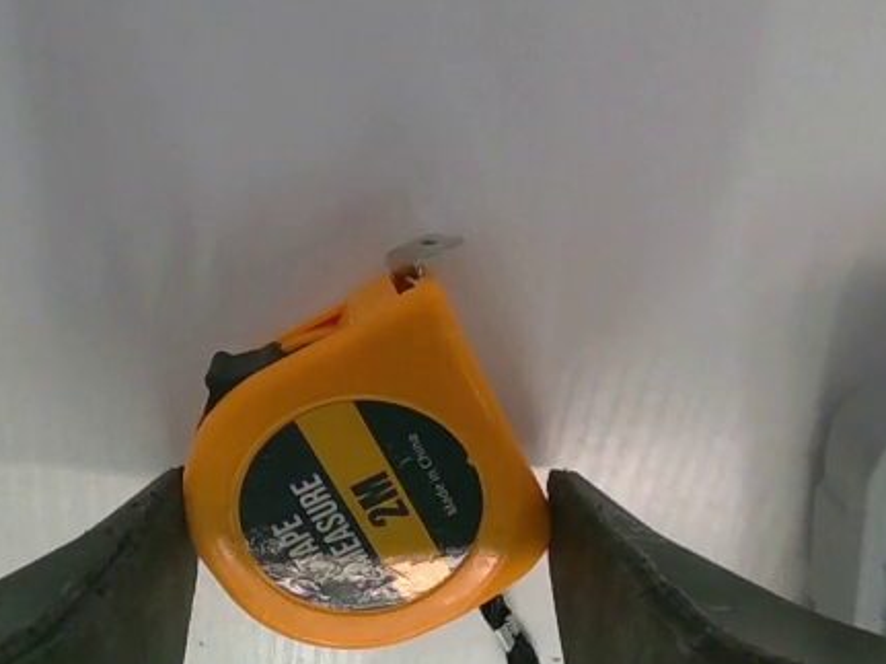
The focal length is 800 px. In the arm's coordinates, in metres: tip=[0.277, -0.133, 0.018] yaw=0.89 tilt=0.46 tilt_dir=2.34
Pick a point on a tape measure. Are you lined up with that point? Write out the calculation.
Tape measure: at (364, 498)
Going straight down, the gripper lands at: (374, 491)
Gap right in the image ≈ -0.003 m
Gap up in the image ≈ 0.008 m
Image right, in the arm's axes = (cos(yaw), sin(yaw)) = (cos(0.89), sin(0.89)) = (0.629, 0.777)
Image up, in the arm's axes = (-sin(yaw), cos(yaw)) = (-0.777, 0.629)
Move = gap right · image right + gap up · image up = -0.003 · (0.629, 0.777) + 0.008 · (-0.777, 0.629) = (-0.008, 0.003) m
New position = tip + move = (0.277, -0.133) + (-0.008, 0.003) = (0.269, -0.130) m
Length of the move = √((-0.008)² + 0.003²) = 0.009 m
Lined up (within 0.02 m)? 0.009 < 0.02, so yes
